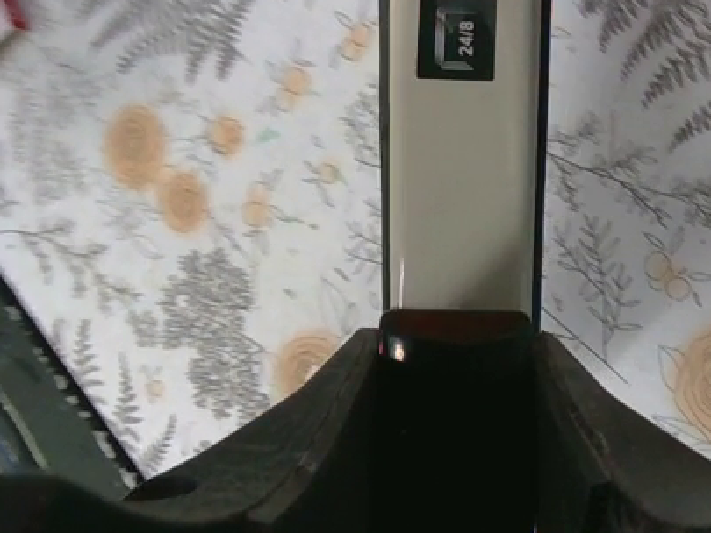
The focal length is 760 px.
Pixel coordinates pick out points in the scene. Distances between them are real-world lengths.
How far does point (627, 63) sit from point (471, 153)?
0.517 ft

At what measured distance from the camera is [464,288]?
0.424ft

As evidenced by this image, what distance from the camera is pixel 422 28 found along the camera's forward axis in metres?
0.127

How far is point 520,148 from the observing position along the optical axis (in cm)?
12.5

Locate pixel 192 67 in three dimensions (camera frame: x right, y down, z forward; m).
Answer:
(-0.074, -0.092, 0.360)

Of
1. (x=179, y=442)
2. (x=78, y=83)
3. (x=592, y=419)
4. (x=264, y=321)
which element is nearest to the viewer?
(x=592, y=419)

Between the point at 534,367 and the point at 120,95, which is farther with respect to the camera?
the point at 120,95

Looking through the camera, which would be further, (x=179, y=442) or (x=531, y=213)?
(x=179, y=442)

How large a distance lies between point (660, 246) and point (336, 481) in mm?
191

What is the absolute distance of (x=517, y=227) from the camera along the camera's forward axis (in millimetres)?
126

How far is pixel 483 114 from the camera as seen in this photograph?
0.413 feet

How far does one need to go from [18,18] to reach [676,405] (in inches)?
14.90

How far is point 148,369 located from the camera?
0.383 m

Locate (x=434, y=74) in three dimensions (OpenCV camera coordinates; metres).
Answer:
(0.014, -0.033, 0.127)

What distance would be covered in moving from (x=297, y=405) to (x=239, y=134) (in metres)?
0.259

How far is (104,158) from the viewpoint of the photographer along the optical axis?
1.287 feet

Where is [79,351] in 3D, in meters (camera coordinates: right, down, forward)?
(-0.138, 0.043, 0.408)

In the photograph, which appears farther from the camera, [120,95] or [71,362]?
[71,362]

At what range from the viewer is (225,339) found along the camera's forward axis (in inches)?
14.02

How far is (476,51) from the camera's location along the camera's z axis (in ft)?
0.413

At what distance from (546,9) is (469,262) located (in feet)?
0.151

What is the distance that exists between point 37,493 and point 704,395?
0.247 metres

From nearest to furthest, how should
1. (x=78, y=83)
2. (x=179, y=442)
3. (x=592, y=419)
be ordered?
1. (x=592, y=419)
2. (x=179, y=442)
3. (x=78, y=83)
